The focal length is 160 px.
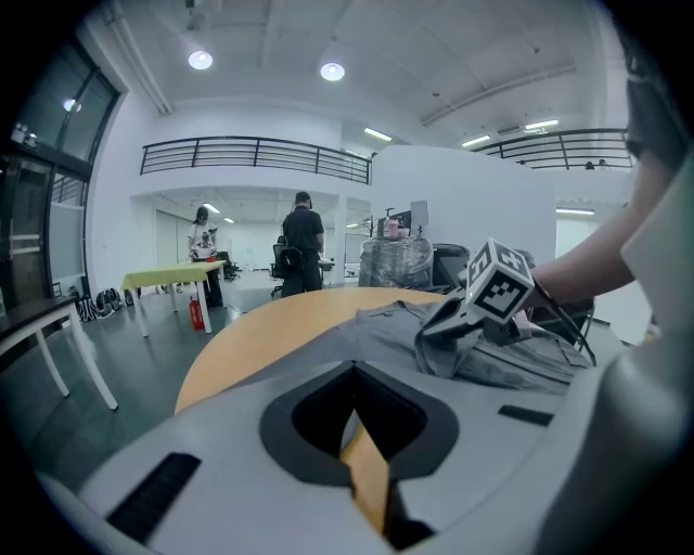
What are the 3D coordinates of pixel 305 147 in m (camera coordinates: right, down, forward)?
(-1.148, -3.354, 3.453)

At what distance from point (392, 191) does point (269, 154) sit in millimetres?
3078

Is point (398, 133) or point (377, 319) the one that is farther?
point (398, 133)

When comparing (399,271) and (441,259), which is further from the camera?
(399,271)

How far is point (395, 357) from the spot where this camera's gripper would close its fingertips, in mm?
215

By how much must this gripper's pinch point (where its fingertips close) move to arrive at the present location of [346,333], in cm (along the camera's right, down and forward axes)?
(-1.7, 7.3, 26.1)

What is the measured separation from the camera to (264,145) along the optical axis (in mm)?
3011

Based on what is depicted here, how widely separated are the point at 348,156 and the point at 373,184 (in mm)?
1087

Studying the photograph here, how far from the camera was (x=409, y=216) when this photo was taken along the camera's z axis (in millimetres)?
2718

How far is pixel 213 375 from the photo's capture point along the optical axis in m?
0.20

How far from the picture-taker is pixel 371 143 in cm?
520.1

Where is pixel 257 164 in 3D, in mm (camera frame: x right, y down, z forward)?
(-2184, -2712, 3095)

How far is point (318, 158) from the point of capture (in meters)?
3.64

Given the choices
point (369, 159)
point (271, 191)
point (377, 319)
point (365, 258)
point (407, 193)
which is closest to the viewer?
point (377, 319)

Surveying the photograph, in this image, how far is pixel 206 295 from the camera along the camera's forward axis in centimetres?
219.3

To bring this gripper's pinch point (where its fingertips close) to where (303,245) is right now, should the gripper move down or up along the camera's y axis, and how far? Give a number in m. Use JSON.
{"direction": "up", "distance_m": 0.407}

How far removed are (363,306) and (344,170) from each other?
466.4 cm

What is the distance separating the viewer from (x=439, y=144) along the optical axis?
5094 mm

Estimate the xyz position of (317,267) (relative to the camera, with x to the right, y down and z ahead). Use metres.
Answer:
(-0.353, -0.126, 1.724)

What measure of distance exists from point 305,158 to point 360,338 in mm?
4621

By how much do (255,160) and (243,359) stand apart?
4495 mm

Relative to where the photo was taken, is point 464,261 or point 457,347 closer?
point 457,347

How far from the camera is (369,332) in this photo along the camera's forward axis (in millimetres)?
386

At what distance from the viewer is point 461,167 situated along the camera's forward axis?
2.01 meters

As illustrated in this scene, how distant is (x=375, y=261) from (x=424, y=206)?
60.94 inches

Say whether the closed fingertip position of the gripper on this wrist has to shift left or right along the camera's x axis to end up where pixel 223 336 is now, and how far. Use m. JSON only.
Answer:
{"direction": "left", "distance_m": 0.306}

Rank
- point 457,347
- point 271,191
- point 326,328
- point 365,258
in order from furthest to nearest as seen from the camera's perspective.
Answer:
point 271,191 → point 365,258 → point 326,328 → point 457,347
